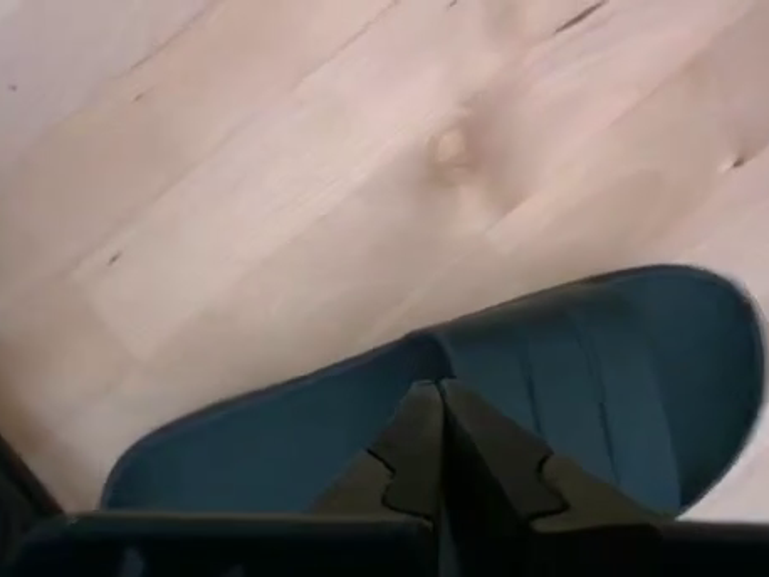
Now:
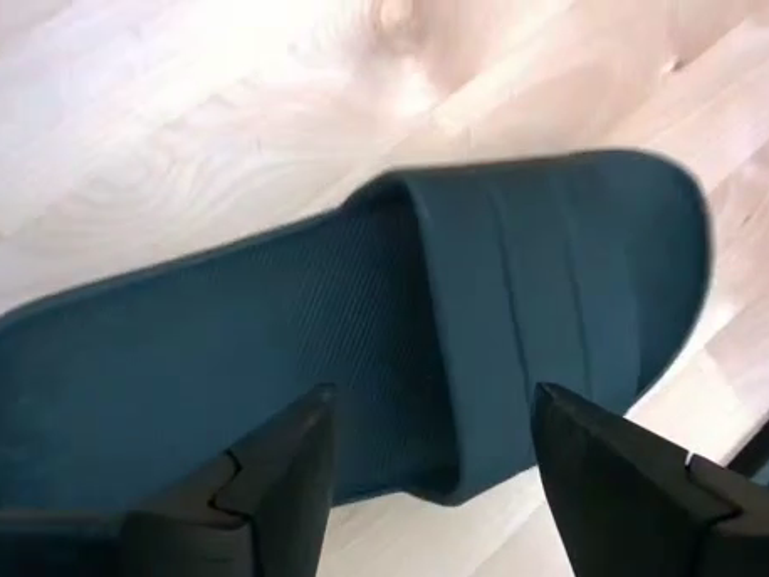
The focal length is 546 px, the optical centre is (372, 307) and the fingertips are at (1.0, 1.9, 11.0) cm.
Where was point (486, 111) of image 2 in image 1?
[537, 228]
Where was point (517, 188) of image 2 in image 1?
[542, 327]
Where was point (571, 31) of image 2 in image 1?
[620, 143]
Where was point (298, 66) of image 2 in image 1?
[363, 205]
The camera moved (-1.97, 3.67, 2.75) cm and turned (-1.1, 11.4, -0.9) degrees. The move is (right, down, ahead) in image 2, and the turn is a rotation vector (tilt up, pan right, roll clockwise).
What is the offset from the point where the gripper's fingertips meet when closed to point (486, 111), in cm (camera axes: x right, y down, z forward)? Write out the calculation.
Same point in image 1: (537, 228)
Lens distortion: small
Without the rotation = (537, 228) rotated by (1.1, -11.4, 0.9) degrees = (425, 222)
Disparity in y = 222 − 111 = 111 px
Pixels from centre = 222 − 307 = -85 px
Depth = (focal length × move down − pixels from centre × move ahead) / disparity = (546 × 3.67 − (-85) × 2.75) / 111 = (2003.82 − (-233.75)) / 111 = 2237.57 / 111 = 20.2 cm
Right of the camera = (x − centre x) × depth / focal length = (486 − 372) × 20.2 / 546 = 4.2 cm
Down from the camera = (y − centre y) × depth / focal length = (111 − 307) × 20.2 / 546 = -7.3 cm
Offset = (right, down, depth) − fingertips = (4.2, -7.3, 20.2) − (1.0, 1.9, 11.0) = (3.2, -9.2, 9.2) cm
Between the fingers? no
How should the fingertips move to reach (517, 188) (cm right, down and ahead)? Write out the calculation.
Same point in image 1: (542, 327)
Lens distortion: small
Without the rotation = (542, 327) rotated by (1.1, -11.4, 0.9) degrees = (428, 318)
Disparity in y = 318 − 188 = 130 px
Pixels from centre = 318 − 307 = 11 px
Depth = (focal length × move down − pixels from centre × move ahead) / disparity = (546 × 3.67 − 11 × 2.75) / 130 = (2003.82 − 30.25) / 130 = 1973.57 / 130 = 15.2 cm
Right of the camera = (x − centre x) × depth / focal length = (517 − 372) × 15.2 / 546 = 4.0 cm
Down from the camera = (y − centre y) × depth / focal length = (188 − 307) × 15.2 / 546 = -3.3 cm
Offset = (right, down, depth) − fingertips = (4.0, -3.3, 15.2) − (1.0, 1.9, 11.0) = (3.0, -5.2, 4.2) cm
Between the fingers? no
